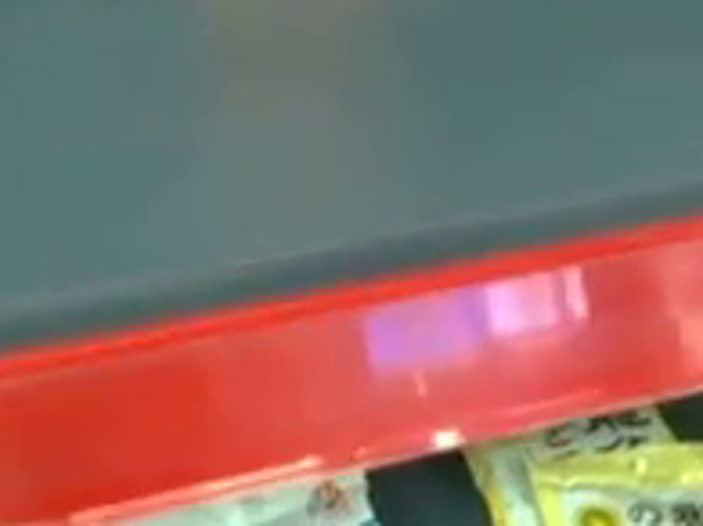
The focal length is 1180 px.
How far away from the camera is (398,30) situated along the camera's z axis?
31.5 cm

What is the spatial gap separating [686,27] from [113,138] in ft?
0.50

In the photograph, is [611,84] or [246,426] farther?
[611,84]

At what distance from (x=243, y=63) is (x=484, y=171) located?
7.5cm

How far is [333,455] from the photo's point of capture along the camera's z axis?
0.25 metres

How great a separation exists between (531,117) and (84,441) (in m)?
0.13

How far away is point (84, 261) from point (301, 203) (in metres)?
0.05

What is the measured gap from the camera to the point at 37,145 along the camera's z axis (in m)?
0.28

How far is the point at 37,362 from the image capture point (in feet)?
0.75

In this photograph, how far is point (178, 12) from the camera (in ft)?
1.06

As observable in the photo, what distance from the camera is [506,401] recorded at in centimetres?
25.3

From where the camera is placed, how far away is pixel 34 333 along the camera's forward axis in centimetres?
23.0

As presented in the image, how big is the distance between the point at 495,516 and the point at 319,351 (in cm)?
47.0

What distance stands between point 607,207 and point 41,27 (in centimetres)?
16.0

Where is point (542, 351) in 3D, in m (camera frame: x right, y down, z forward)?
(0.041, 0.019, 0.253)

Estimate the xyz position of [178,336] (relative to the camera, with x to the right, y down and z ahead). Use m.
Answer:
(-0.035, 0.015, 0.234)

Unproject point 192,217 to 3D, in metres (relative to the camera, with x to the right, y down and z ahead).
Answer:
(-0.035, -0.009, 0.256)

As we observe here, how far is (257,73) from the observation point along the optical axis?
0.981 ft

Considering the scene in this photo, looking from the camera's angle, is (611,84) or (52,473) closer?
(52,473)

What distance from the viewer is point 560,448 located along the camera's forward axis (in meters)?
0.70
